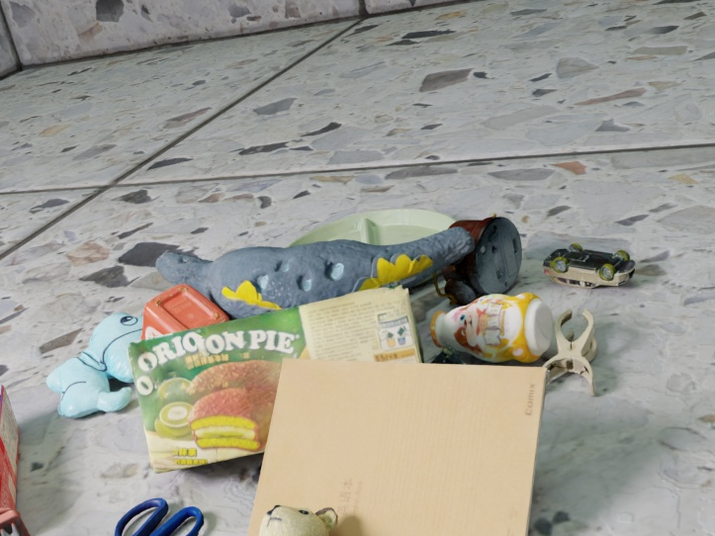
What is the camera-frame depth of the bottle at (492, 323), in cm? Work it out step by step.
Edges: (430, 327), (554, 328)
Actual size parallel to the image plane ≈ 11.4 cm
Apparent size = sqrt((554 - 430)^2 + (328 - 327)^2) = 124 px
Focal length ≈ 910 px
Distance = focal length * actual size / apparent size = 910 * 11.4 / 124 = 83.7 cm
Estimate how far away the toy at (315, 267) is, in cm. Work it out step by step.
Edges: (161, 275), (474, 249)
Actual size parallel to the image plane ≈ 31.8 cm
Apparent size = sqrt((474 - 161)^2 + (275 - 249)^2) = 314 px
Distance = focal length * actual size / apparent size = 910 * 31.8 / 314 = 92.2 cm
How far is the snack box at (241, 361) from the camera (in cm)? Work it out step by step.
Edges: (140, 409), (420, 348)
Actual size parallel to the image plane ≈ 24.3 cm
Apparent size = sqrt((420 - 140)^2 + (409 - 348)^2) = 287 px
Distance = focal length * actual size / apparent size = 910 * 24.3 / 287 = 77.0 cm
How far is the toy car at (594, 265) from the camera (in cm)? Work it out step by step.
Edges: (543, 260), (634, 274)
Actual size parallel to the image plane ≈ 9.3 cm
Apparent size = sqrt((634 - 543)^2 + (274 - 260)^2) = 92 px
Distance = focal length * actual size / apparent size = 910 * 9.3 / 92 = 92.0 cm
